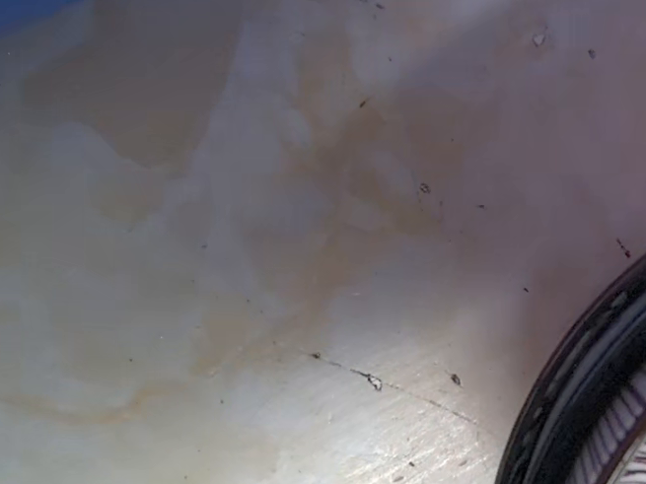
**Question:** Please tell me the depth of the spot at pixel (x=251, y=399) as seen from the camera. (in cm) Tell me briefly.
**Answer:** Approximately 16.3 cm.

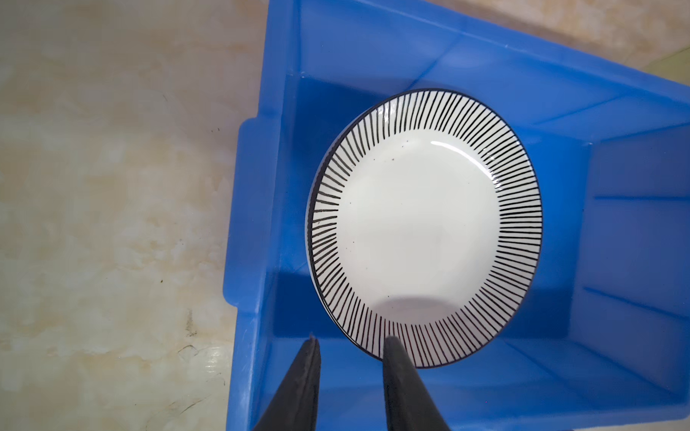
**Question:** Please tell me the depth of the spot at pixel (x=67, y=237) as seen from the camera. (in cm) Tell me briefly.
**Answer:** Approximately 19.7 cm.

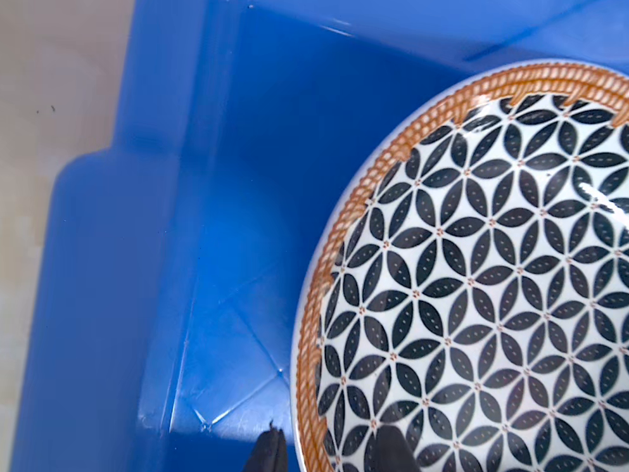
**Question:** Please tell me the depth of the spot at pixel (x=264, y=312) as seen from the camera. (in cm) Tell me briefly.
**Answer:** Approximately 17.9 cm.

